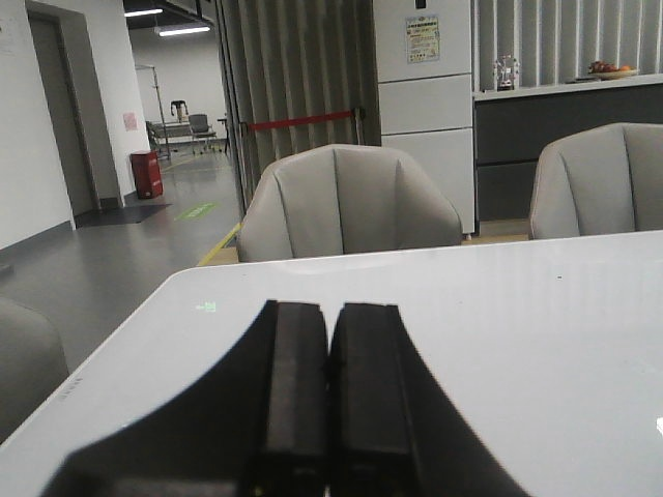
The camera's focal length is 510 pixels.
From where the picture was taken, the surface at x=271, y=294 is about 0.769 m away.
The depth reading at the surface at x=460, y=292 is 0.707 m.
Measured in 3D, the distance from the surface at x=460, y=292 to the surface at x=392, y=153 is 0.555 m.
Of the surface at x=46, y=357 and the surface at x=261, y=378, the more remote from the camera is the surface at x=46, y=357.
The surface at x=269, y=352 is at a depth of 0.092 m.
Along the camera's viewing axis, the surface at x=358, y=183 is 1.183 m out.
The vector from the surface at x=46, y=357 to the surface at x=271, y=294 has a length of 0.314 m.
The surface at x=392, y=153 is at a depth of 1.195 m.
